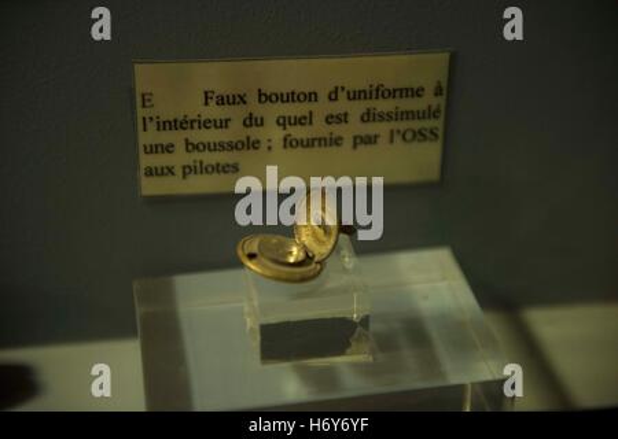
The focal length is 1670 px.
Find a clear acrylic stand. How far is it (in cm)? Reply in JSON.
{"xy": [312, 313], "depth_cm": 37.2}
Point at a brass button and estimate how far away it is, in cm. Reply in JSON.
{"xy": [295, 248], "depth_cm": 37.2}
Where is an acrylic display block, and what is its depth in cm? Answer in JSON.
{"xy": [401, 336], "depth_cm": 38.4}
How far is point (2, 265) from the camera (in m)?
0.40
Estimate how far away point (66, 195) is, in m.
0.39
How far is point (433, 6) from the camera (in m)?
0.37
